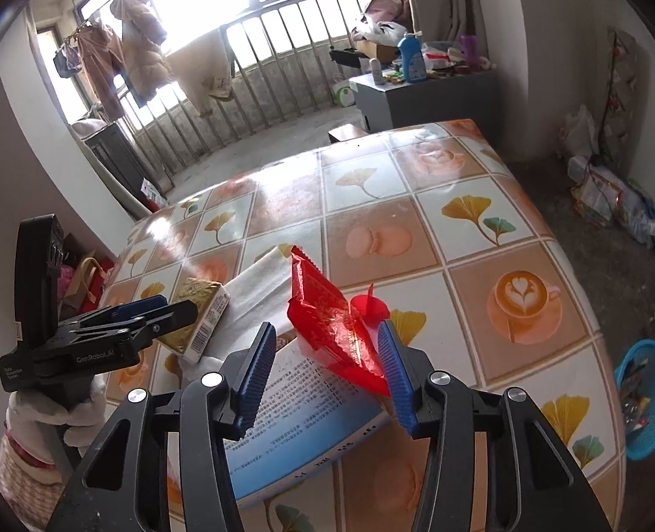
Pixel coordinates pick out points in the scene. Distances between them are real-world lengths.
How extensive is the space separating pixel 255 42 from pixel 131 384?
7.395 ft

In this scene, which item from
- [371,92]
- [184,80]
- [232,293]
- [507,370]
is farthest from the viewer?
[184,80]

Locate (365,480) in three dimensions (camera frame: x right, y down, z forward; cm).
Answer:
(2.4, 13.5, 12.6)

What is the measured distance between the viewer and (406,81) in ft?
2.440

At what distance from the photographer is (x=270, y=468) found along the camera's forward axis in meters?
0.117

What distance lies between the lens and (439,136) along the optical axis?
0.325m

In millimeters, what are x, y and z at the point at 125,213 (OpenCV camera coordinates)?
(-1147, -296, 1164)

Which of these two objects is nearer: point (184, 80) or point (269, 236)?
point (269, 236)

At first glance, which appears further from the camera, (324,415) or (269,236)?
(269,236)

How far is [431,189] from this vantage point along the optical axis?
0.263 metres

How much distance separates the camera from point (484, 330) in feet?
0.528

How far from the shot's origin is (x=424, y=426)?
0.061m

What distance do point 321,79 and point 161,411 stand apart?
2.312 m

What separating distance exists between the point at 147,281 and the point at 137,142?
244.8cm

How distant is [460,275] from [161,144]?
2.631 m

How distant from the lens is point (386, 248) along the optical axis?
23.5 centimetres

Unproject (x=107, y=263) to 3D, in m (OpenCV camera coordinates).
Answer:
(-1.139, -0.013, 1.026)

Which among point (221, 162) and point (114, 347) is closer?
point (114, 347)

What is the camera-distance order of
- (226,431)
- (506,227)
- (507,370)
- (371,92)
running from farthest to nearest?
(371,92), (506,227), (507,370), (226,431)

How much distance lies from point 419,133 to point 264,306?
0.325 m

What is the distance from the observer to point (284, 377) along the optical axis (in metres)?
0.153

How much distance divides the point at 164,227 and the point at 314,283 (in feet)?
1.330

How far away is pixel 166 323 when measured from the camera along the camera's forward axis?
150 millimetres
